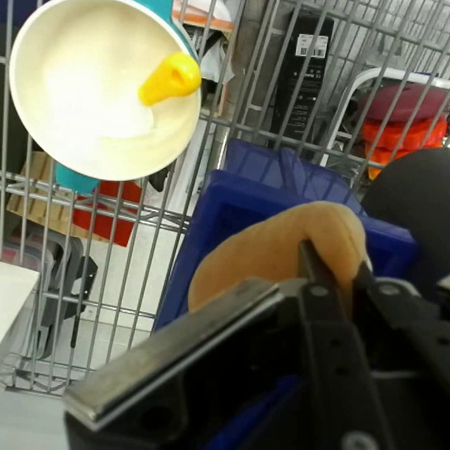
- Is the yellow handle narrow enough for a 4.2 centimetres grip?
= yes
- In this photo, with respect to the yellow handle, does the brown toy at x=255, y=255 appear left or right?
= right
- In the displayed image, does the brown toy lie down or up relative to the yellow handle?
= down
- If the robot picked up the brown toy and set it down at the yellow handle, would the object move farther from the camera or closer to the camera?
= farther
